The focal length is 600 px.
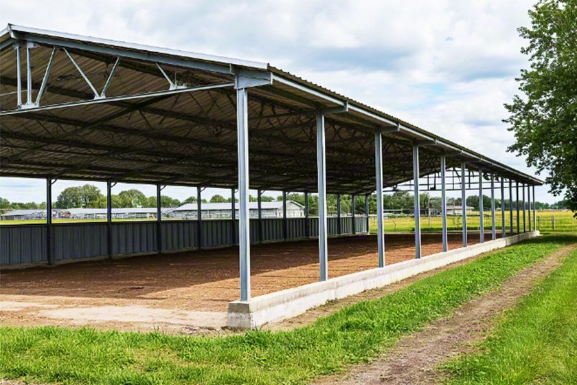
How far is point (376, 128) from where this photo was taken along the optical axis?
1548 centimetres

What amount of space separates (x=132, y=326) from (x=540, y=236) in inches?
1375

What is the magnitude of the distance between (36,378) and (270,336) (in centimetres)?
298

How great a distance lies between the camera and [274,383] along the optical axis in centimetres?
613

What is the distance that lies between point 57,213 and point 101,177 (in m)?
52.4

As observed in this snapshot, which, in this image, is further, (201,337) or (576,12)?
(576,12)

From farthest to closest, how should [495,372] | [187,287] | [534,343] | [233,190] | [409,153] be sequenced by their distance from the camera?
[233,190]
[409,153]
[187,287]
[534,343]
[495,372]

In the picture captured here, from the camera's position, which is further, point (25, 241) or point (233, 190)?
point (233, 190)

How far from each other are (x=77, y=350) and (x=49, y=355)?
325 millimetres

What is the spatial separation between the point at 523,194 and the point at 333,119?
94.9 ft

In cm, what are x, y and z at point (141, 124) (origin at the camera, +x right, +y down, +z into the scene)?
(-439, -205, 1786)

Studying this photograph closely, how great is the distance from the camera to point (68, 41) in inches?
444

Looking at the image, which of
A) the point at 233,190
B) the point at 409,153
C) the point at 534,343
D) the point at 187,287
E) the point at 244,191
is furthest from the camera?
the point at 233,190

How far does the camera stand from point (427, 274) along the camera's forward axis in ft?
55.5

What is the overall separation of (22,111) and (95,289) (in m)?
4.51

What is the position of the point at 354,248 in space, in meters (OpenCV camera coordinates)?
(3.10, 2.64, 28.12)

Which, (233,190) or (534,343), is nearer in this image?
(534,343)

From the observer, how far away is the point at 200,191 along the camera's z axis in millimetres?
31562

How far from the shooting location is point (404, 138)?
18.0 m

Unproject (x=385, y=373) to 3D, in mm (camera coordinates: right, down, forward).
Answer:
(1073, 1998, 6578)

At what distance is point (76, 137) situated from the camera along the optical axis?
18.8m

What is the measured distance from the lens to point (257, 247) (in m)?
30.6

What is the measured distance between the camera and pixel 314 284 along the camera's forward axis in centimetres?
1146
